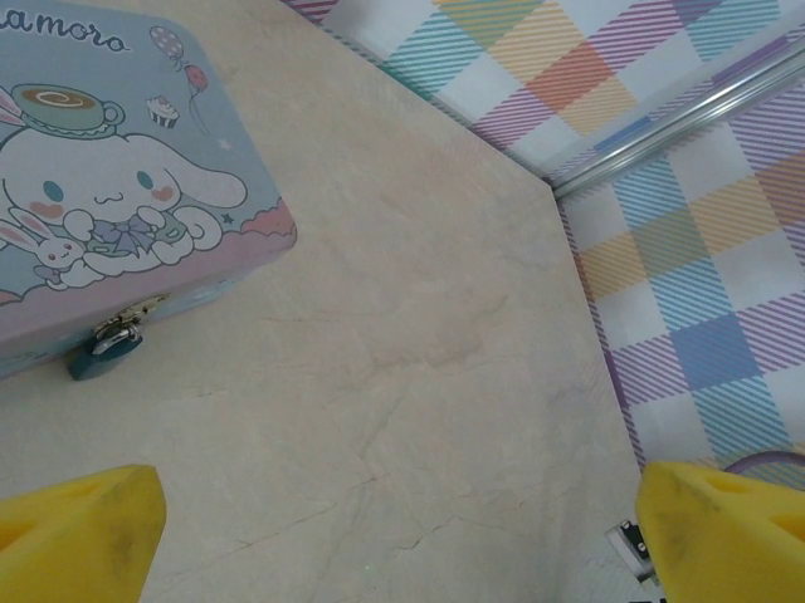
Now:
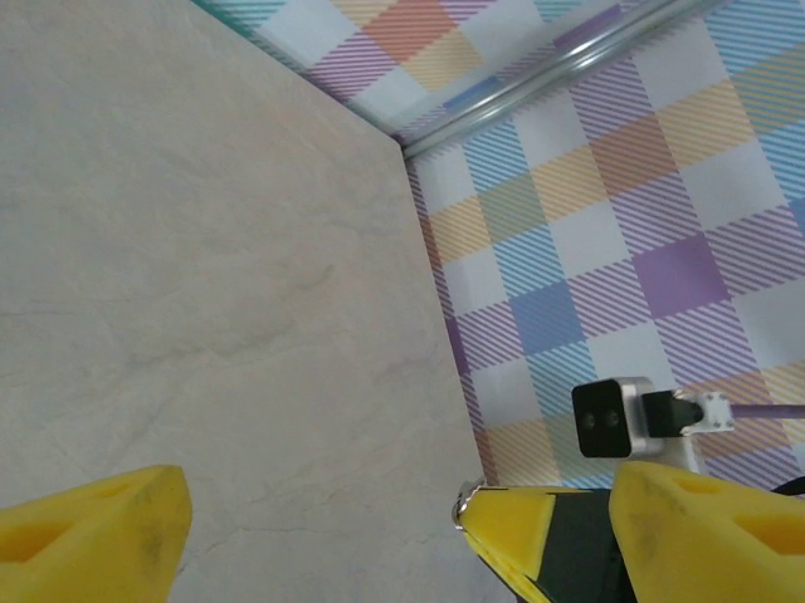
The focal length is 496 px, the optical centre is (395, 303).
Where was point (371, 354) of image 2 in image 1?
[543, 378]
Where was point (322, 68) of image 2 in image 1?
[486, 122]
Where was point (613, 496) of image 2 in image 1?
on the gripper
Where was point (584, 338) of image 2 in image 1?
[760, 373]
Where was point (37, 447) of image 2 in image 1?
[323, 423]
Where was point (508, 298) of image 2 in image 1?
[669, 332]
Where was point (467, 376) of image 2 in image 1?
[625, 410]
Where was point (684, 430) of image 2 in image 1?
moved
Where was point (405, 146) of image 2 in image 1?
[555, 187]
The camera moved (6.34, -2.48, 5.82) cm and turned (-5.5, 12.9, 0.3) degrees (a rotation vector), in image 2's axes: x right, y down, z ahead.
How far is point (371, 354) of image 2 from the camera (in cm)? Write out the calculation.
Match in image 1: (543, 378)
Lens distortion: small
Without the rotation = (543, 378) rotated by (5.5, -12.9, -0.3) degrees = (427, 327)
Parallax in x = 427 - 371 = 56 px
Pixels from centre = 427 - 395 = 32 px
Depth = (focal length * move right - pixels from centre * move ahead) / parallax = (496 * 6.34 - 32 * 5.82) / 56 = (3144.64 - 186.24) / 56 = 2958.4 / 56 = 52.8 cm
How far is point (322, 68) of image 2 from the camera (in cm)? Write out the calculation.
Match in image 1: (486, 122)
Lens distortion: small
Without the rotation = (486, 122) rotated by (5.5, -12.9, -0.3) degrees = (374, 69)
Parallax in x = 374 - 322 = 52 px
Pixels from centre = 374 - 395 = -21 px
Depth = (focal length * move right - pixels from centre * move ahead) / parallax = (496 * 6.34 - (-21) * 5.82) / 52 = (3144.64 - (-122.22)) / 52 = 3266.86 / 52 = 62.8 cm
